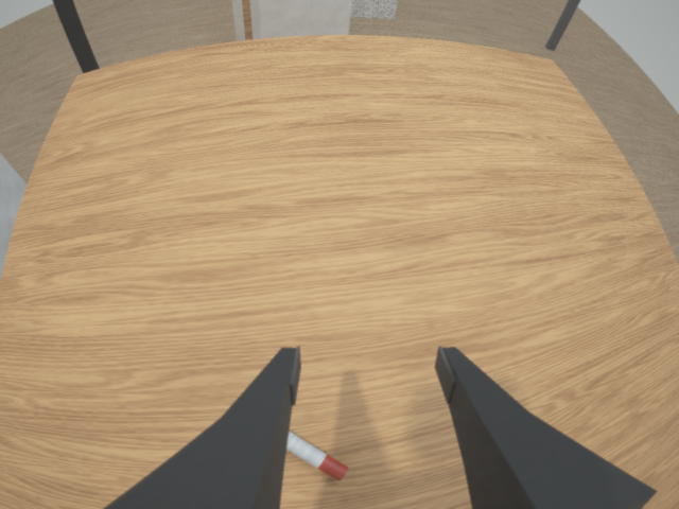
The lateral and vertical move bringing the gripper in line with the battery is 2 cm left and 9 cm down.
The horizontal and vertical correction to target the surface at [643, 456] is 25 cm right and 15 cm down.
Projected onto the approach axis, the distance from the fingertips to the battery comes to 2 cm.
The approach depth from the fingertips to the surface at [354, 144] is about 20 cm.
